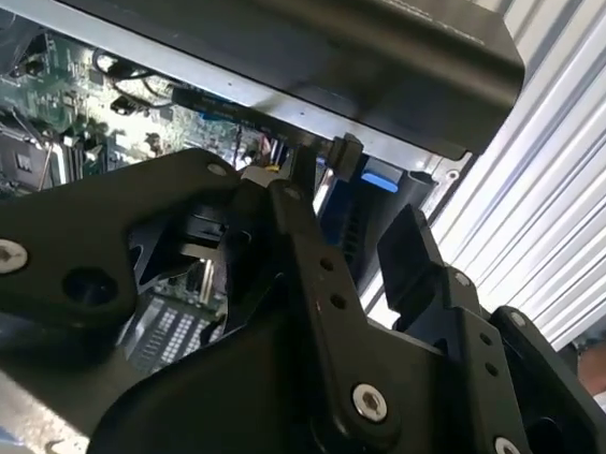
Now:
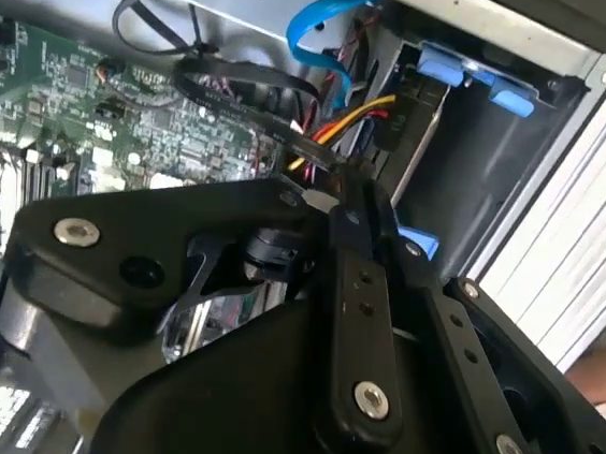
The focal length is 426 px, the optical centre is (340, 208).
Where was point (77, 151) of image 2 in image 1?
[105, 134]
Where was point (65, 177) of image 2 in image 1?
[93, 159]
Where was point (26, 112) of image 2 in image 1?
[62, 103]
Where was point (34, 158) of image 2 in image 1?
[70, 142]
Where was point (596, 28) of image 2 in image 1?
[432, 138]
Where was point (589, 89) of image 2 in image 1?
[436, 182]
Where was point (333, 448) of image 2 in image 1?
on the gripper
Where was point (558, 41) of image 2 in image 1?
[399, 145]
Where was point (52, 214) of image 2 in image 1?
on the gripper
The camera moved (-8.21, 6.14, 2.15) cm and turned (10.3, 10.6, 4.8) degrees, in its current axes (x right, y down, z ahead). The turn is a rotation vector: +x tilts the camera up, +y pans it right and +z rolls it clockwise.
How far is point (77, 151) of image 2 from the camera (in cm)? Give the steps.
Match in image 1: (105, 134)
Lens distortion: small
With the camera's turn undone = (105, 134) rotated by (-10.3, -10.6, -4.8) degrees = (-10, 233)
Shift in x = -10 − 77 = -87 px
Pixels from centre = -10 − 340 = -350 px
Depth = (focal length × move right − pixels from centre × move ahead) ÷ shift = (426 × (-8.21) − (-350) × 2.15) ÷ (-87) = (-3497.46 − (-752.5)) ÷ (-87) = -2744.96 ÷ (-87) = 31.6 cm
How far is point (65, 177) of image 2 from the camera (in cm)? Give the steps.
Match in image 1: (93, 159)
Lens distortion: small
With the camera's turn undone = (93, 159) rotated by (-10.3, -10.6, -4.8) degrees = (-27, 262)
Shift in x = -27 − 65 = -92 px
Pixels from centre = -27 − 340 = -367 px
Depth = (focal length × move right − pixels from centre × move ahead) ÷ shift = (426 × (-8.21) − (-367) × 2.15) ÷ (-92) = (-3497.46 − (-789.05)) ÷ (-92) = -2708.41 ÷ (-92) = 29.4 cm
